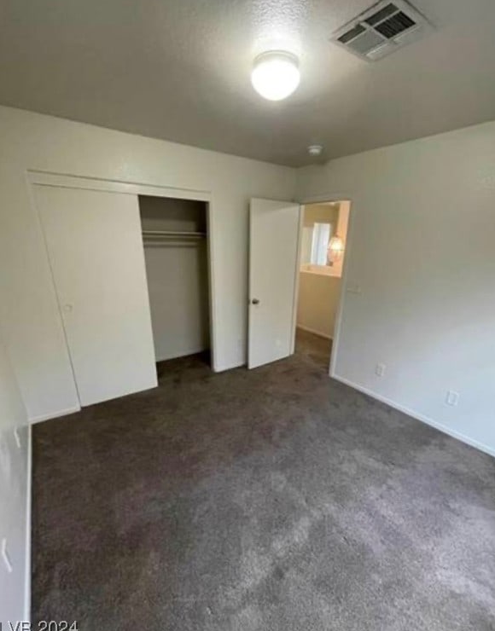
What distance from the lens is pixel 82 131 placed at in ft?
7.60

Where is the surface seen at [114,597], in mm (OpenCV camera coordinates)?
(-611, 1299, 1334)

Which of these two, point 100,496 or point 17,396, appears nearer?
point 100,496

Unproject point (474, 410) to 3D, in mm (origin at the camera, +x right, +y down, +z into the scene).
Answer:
(1858, 782, 2382)

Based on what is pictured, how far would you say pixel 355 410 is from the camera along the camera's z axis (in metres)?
2.86

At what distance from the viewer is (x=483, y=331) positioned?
89.2 inches

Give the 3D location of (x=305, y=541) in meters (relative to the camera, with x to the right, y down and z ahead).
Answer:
(0.32, 1.25, 1.59)

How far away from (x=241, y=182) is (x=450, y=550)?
3.44 meters

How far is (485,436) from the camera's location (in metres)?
2.33

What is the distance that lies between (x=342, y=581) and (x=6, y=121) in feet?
11.3

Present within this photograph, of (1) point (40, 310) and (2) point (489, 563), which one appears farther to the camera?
(1) point (40, 310)

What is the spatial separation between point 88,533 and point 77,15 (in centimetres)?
247

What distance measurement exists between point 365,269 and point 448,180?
100 cm

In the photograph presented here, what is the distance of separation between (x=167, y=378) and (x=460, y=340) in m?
2.93

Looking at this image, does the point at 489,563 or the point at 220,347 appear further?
the point at 220,347

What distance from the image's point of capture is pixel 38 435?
2.41 meters

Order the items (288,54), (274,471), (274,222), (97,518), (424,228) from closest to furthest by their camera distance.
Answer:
(288,54) < (97,518) < (274,471) < (424,228) < (274,222)

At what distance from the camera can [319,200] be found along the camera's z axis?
345 cm

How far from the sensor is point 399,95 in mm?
1790

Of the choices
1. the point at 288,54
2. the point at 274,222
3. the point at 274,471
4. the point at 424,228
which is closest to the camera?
the point at 288,54

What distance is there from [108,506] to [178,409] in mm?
1065

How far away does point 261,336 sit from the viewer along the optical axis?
3697 mm

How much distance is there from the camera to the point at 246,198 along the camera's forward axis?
3.34 m
